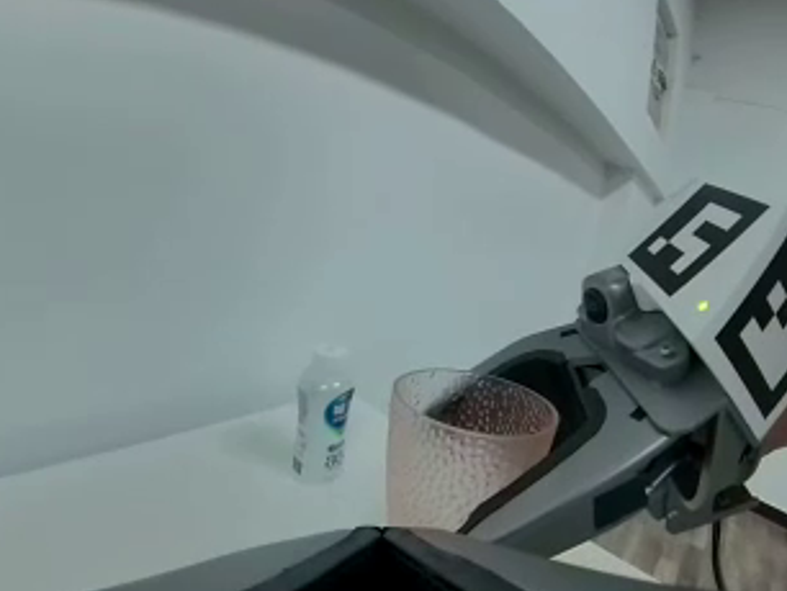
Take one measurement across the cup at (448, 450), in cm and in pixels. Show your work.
Real size ≈ 6.3 cm
Edge pixels: (390, 446), (542, 457)
Size in the image = √((542 − 390)² + (457 − 446)²) = 152 px
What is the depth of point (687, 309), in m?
0.114
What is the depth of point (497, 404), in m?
0.207
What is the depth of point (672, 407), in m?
0.123
